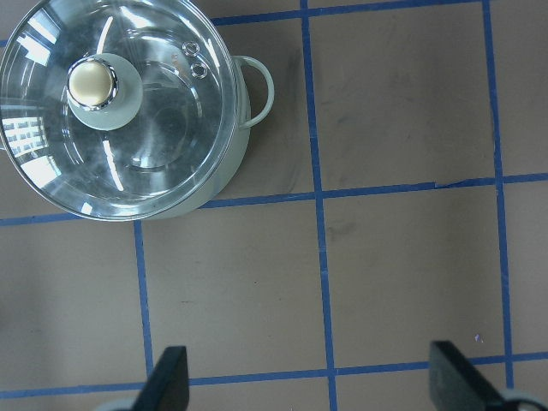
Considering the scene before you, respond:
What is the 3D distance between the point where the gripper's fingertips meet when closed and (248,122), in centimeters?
28.7

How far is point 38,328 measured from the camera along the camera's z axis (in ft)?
1.763

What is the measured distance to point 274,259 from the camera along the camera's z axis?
0.526m

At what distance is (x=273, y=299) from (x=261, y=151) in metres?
0.197

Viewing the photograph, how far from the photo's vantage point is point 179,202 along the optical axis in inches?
15.26

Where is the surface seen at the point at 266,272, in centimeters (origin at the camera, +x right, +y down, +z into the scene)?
(-1.7, 9.3, 52.7)

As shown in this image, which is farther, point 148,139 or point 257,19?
point 257,19

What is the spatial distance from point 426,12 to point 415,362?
460 millimetres

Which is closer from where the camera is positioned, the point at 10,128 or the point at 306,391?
the point at 10,128

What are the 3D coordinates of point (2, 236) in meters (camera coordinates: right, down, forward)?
(-0.374, 0.046, 0.533)

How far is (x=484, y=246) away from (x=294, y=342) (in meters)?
0.280

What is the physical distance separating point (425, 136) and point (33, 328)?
0.587 m

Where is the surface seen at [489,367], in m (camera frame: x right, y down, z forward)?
(0.280, 0.220, 0.526)

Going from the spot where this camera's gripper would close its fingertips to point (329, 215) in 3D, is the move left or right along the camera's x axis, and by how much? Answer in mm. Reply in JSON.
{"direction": "right", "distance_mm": 55}

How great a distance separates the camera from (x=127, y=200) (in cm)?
41.3

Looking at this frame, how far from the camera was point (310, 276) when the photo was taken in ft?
1.725

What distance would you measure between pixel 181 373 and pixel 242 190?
1.293 feet

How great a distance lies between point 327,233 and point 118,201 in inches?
10.23

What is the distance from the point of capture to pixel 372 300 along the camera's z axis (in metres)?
0.525

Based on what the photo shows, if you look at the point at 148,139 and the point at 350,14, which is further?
the point at 350,14

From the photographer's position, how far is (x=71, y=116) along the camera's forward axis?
432 millimetres

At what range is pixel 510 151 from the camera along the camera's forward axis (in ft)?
1.686

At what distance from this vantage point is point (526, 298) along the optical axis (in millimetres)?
521

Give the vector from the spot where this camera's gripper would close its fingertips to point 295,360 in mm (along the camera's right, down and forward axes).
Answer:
(11, 151, 371)

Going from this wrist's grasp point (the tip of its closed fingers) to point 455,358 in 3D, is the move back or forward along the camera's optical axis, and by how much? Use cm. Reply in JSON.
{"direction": "back", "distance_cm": 3.0}
